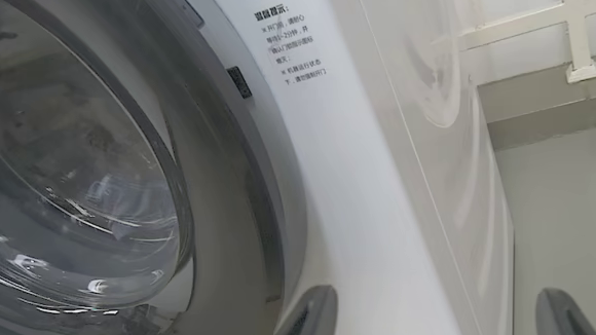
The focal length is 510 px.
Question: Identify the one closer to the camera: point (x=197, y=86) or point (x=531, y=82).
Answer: point (x=197, y=86)

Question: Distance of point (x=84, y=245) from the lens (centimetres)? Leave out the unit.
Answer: 55.3

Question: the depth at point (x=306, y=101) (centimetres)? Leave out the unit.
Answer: 32.7

